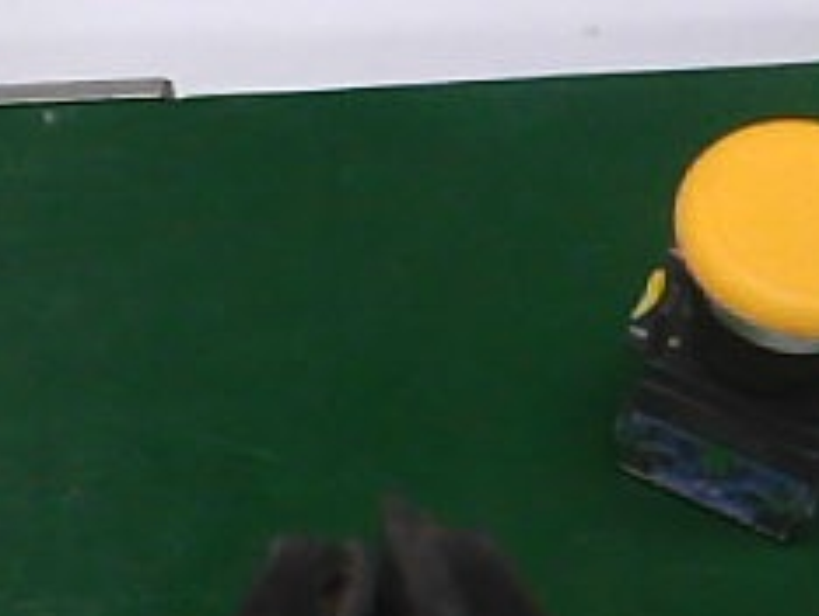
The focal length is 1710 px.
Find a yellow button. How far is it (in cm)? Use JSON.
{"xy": [803, 225], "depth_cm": 26.4}
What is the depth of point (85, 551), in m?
0.305
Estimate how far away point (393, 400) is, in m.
0.321
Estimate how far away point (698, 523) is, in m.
0.306
